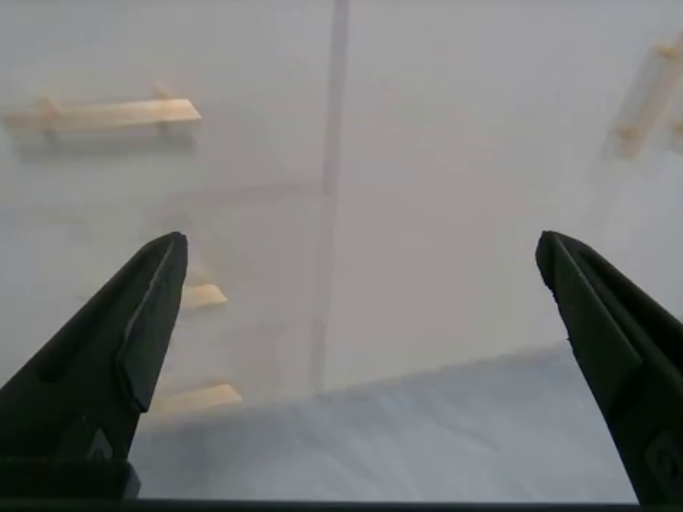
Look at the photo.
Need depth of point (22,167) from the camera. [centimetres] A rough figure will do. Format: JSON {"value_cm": 40}
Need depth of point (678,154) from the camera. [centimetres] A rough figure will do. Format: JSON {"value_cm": 64}
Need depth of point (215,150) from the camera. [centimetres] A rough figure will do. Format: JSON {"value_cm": 45}
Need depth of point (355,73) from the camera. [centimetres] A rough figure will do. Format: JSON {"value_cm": 44}
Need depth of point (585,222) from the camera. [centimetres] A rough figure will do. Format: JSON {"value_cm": 68}
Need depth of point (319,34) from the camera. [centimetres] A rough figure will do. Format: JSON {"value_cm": 40}
